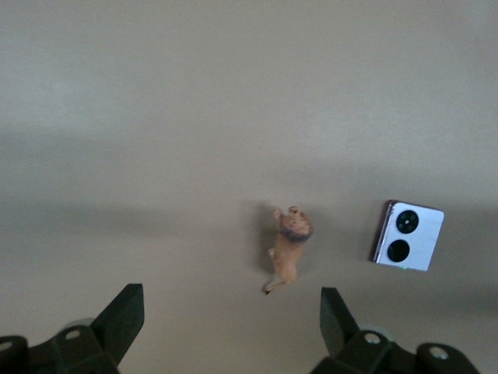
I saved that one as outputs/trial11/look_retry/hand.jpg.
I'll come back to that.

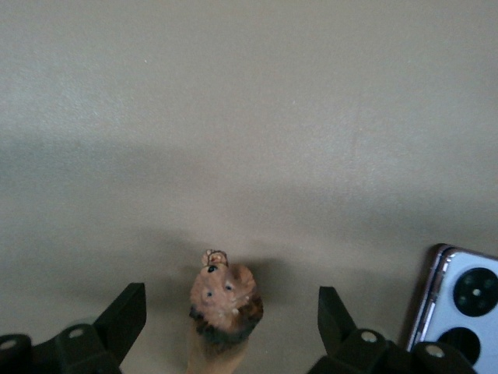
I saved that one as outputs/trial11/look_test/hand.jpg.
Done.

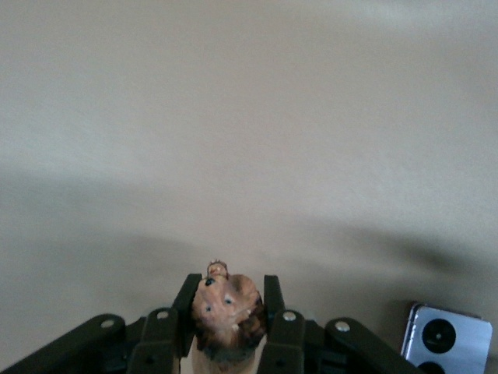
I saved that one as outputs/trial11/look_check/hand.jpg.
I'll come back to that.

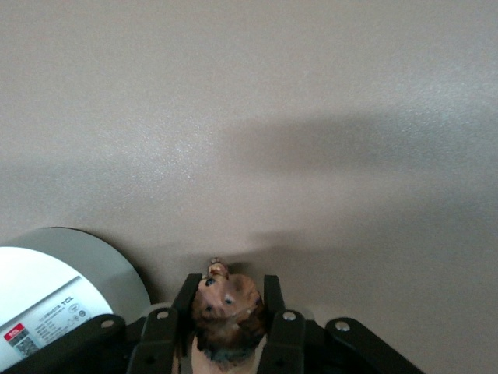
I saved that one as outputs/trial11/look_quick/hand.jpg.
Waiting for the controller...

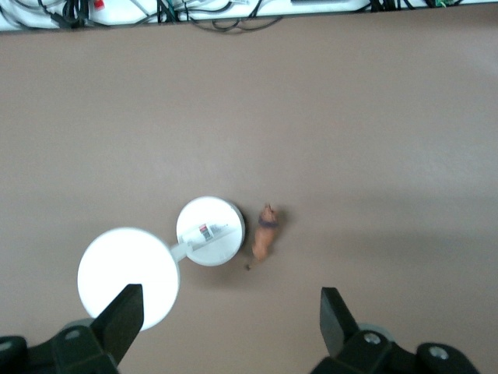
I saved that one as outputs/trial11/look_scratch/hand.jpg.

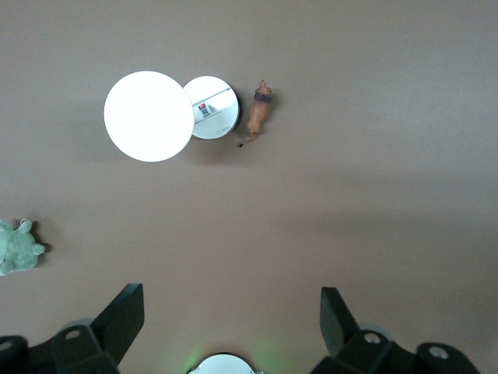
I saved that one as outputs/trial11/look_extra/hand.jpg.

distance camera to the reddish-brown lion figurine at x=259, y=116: 55.5 centimeters
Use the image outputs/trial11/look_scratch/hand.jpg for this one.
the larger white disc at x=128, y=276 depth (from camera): 34.1 centimeters
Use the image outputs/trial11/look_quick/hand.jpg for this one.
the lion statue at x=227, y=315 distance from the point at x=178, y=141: 9.9 centimeters
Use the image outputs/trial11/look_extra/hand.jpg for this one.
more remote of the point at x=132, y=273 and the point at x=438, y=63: the point at x=132, y=273
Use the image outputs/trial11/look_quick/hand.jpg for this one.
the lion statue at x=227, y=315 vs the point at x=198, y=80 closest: the lion statue at x=227, y=315
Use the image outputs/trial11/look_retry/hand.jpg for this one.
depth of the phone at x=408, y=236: 38.6 centimeters
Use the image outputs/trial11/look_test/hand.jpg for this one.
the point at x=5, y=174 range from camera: 17.2 centimeters
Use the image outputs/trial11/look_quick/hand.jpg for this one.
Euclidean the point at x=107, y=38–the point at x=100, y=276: 13.1 centimeters
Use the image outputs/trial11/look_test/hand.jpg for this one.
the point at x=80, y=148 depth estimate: 17.3 centimeters
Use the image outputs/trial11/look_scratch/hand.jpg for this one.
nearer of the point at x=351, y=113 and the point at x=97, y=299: the point at x=97, y=299
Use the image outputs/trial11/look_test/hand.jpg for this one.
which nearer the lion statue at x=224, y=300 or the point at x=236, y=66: the lion statue at x=224, y=300
